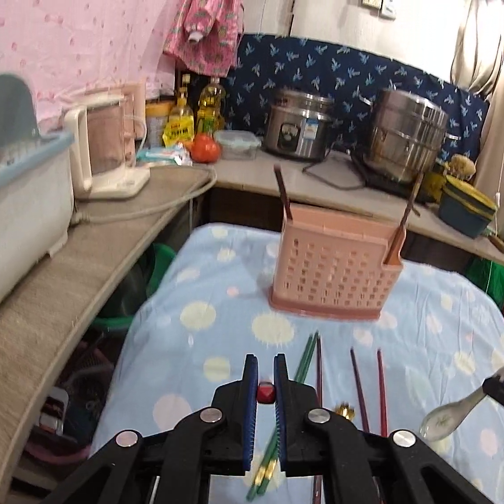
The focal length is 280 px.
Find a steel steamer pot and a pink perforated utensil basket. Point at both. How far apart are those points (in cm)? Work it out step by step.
Steel steamer pot: pixel (404, 135), depth ≈ 69.3 cm
Pink perforated utensil basket: pixel (333, 273), depth ≈ 36.5 cm
Offset across the image ≈ 58.8 cm
Depth offset = 69.3 − 36.5 = 32.8 cm
Distance = √(offset across the image² + depth offset²) = √(58.8² + 32.8²) = 67.3 cm
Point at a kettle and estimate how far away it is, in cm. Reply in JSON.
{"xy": [103, 144], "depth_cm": 51.3}
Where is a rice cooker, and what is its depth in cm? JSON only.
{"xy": [298, 124], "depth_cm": 80.9}
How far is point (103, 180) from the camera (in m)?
0.465
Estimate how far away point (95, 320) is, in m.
0.533
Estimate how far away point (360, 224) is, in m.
0.379
